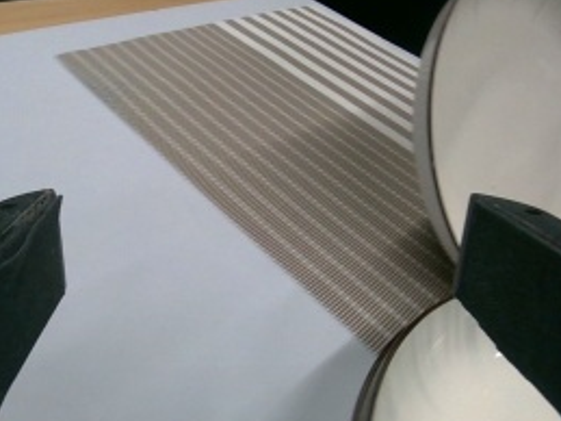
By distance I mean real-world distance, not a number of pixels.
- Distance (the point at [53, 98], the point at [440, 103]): 21.9 cm
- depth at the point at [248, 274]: 22.0 cm
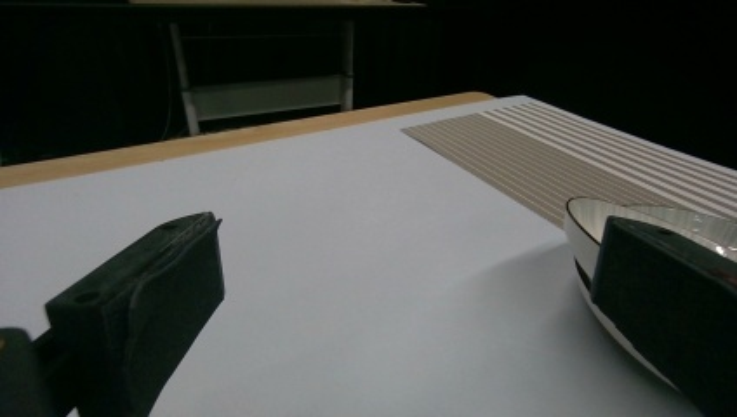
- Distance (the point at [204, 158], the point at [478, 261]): 30.7 cm
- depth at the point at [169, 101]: 155.5 cm
